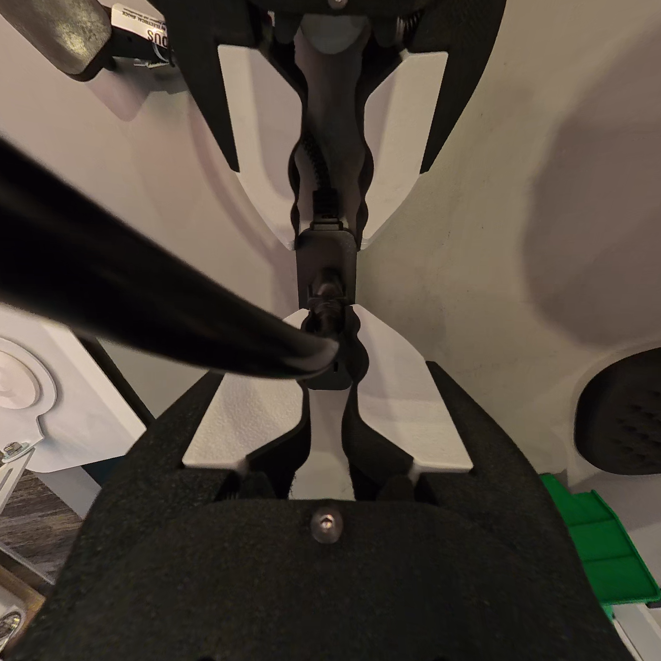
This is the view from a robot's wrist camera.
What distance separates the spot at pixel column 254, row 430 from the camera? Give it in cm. 7.0cm
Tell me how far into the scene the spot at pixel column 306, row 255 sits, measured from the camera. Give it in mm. 170mm
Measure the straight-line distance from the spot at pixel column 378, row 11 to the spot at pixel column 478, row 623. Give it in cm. 13.5cm
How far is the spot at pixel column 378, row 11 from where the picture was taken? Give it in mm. 77mm
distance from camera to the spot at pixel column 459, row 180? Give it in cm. 17.4cm
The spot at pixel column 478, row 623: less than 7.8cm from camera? yes
